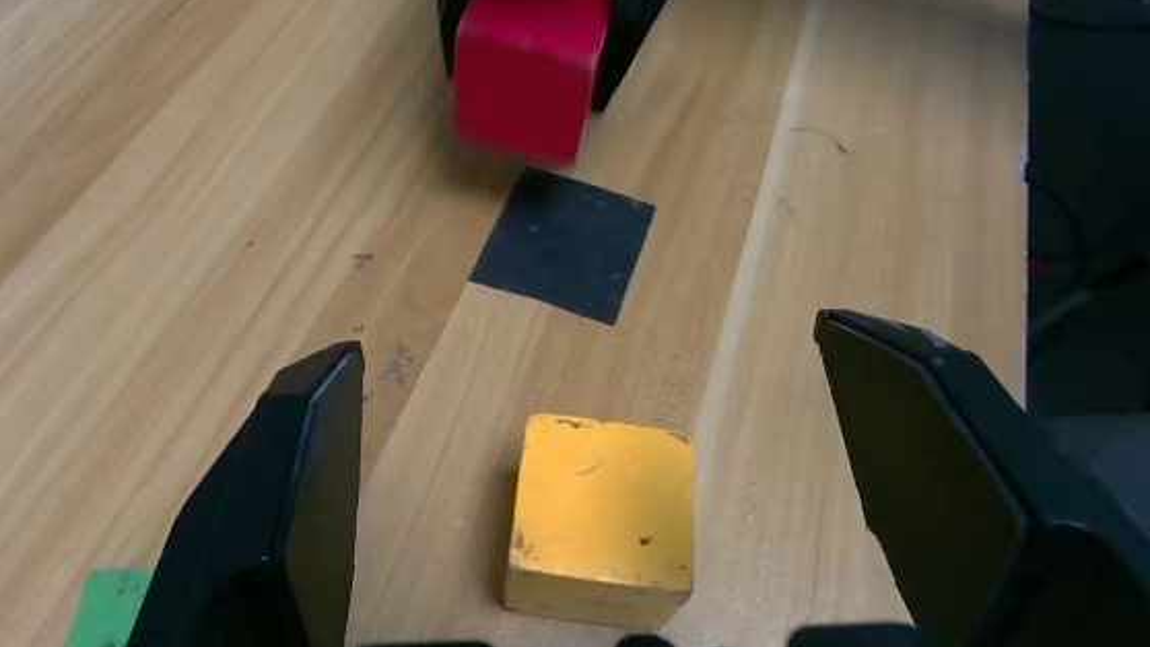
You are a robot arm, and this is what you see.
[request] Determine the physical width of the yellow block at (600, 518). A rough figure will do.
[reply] 4 cm
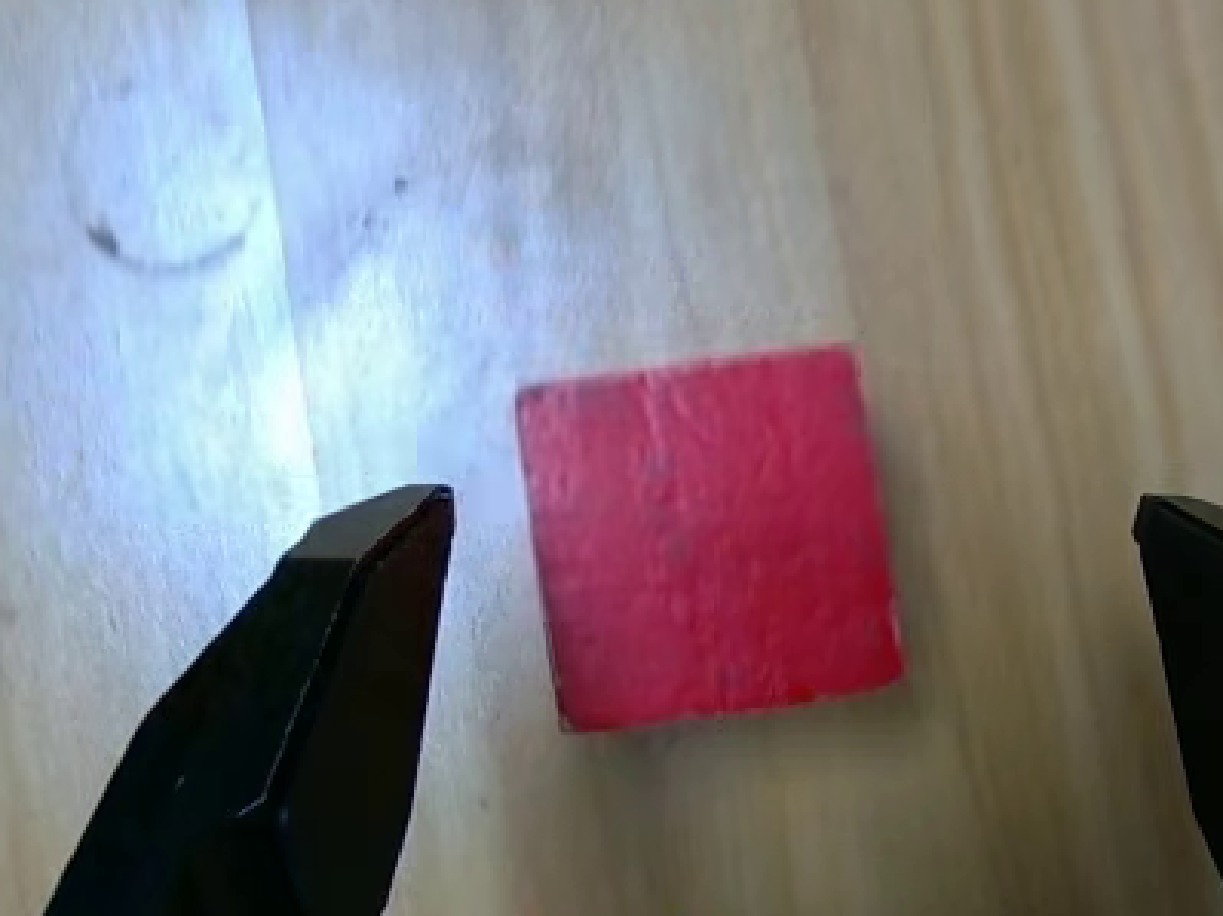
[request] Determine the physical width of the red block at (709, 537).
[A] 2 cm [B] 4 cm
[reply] B
